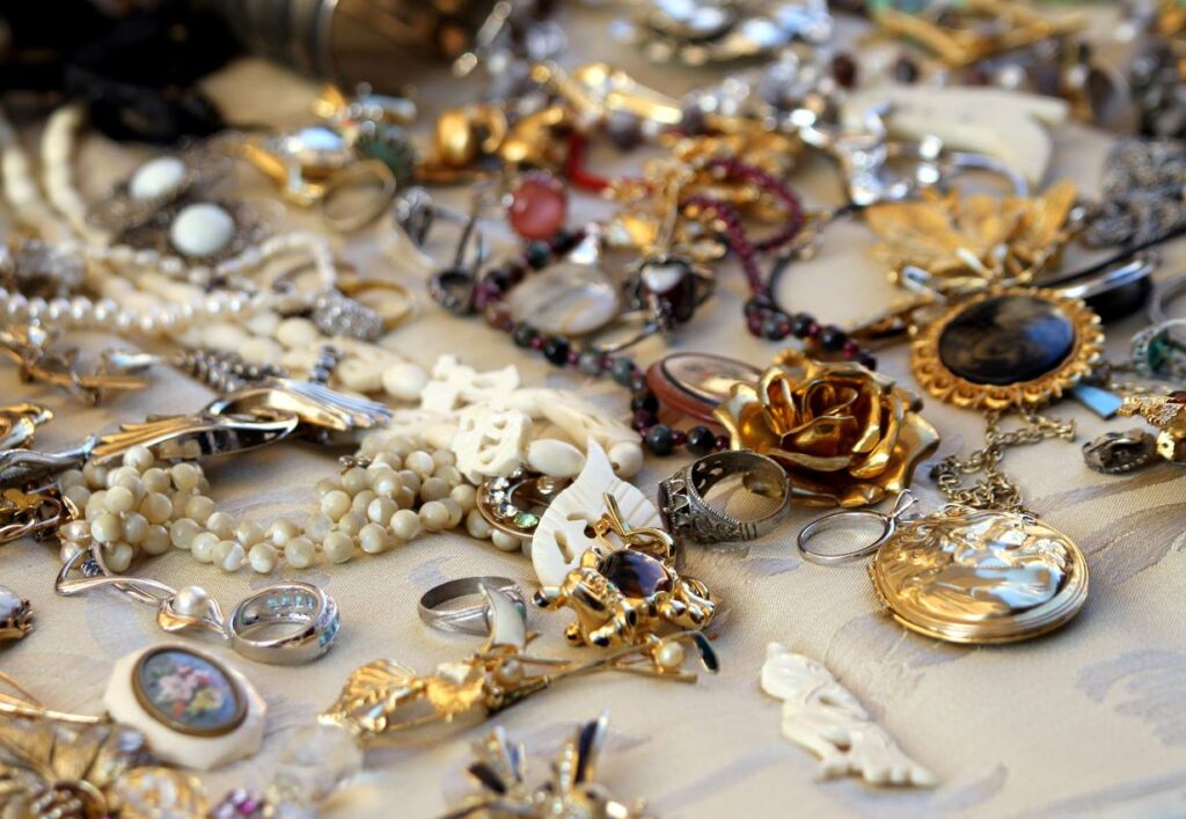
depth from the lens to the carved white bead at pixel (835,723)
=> Looks like 289 millimeters.
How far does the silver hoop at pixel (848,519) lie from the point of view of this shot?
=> I'd estimate 331 millimeters.
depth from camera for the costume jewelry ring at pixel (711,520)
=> Maybe 322 millimeters.
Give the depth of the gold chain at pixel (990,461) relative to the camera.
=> I'd say 341 millimeters.
